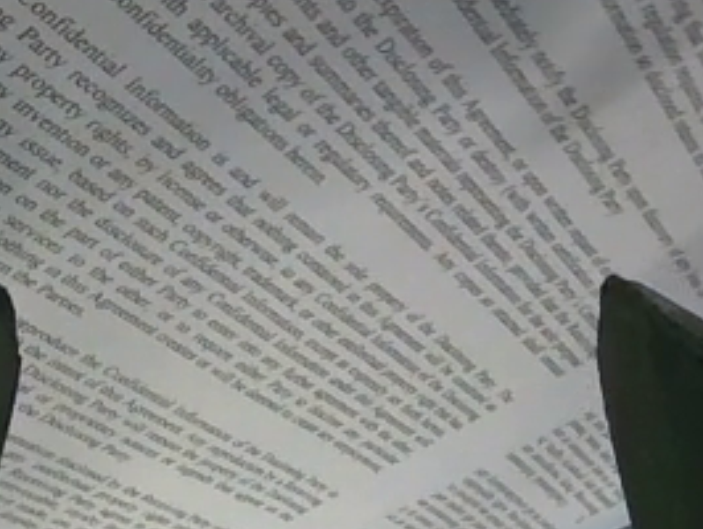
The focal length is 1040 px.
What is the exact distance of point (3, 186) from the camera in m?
0.142

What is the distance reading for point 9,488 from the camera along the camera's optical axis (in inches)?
7.99

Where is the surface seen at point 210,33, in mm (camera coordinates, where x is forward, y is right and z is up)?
(130, -18, 30)

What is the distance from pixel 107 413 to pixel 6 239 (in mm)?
52

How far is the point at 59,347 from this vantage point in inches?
6.82

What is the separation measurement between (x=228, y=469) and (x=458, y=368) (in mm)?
53

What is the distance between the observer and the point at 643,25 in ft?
0.489

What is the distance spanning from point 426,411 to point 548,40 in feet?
0.318

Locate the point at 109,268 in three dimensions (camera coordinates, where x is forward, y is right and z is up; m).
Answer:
(0.161, -0.038, -0.001)

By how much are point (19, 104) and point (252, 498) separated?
0.408ft

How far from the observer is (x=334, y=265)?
17.5cm

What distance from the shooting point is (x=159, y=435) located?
0.661ft

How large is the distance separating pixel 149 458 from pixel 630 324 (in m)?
0.109

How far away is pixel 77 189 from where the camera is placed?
0.146 m

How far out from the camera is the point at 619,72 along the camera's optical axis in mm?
156

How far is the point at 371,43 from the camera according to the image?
0.456 ft

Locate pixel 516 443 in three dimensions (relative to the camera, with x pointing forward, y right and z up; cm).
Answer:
(24.1, 3.7, -4.0)

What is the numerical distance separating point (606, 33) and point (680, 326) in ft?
0.157
